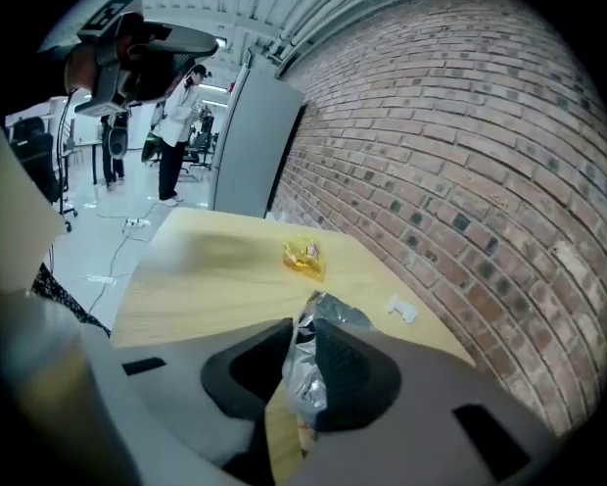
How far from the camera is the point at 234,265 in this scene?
0.816 feet

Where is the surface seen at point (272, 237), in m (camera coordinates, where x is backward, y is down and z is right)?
(-0.371, -0.014, -0.078)

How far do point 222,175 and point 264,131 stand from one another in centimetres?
49.8

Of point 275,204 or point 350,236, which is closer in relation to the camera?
point 350,236

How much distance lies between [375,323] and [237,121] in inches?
55.03

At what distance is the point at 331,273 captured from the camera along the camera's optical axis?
31.8 centimetres

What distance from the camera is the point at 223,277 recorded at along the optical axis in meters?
0.22

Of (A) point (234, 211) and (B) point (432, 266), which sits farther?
(A) point (234, 211)

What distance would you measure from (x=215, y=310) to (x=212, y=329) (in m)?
0.03

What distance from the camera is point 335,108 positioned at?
0.73m

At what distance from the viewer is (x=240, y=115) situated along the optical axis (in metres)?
0.86

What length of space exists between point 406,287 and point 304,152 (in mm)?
1063

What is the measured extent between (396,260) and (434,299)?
171mm

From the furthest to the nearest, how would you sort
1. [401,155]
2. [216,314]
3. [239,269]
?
[401,155], [239,269], [216,314]

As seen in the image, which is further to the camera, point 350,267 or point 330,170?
point 330,170

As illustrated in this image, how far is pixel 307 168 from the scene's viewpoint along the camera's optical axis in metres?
0.95

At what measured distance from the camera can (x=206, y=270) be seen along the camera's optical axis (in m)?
0.22

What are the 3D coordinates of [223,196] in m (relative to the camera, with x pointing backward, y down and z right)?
(-1.188, -0.412, -0.704)

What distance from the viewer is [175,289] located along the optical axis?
168 mm

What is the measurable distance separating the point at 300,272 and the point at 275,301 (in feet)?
0.29

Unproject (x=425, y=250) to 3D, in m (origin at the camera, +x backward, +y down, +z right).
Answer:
(-0.365, 0.021, 0.362)

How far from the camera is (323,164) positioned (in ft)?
2.65

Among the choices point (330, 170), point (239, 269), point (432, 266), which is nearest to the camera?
point (239, 269)
